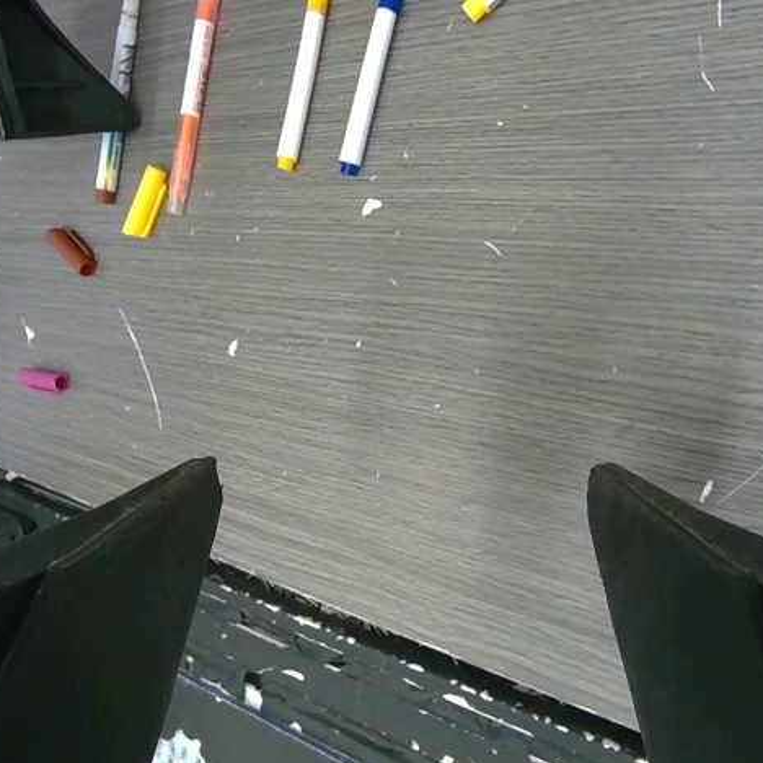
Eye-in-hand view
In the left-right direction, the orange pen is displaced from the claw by eleven centimetres to the left.
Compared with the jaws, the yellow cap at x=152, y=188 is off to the left.
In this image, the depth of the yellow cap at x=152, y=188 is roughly thirty-five centimetres.
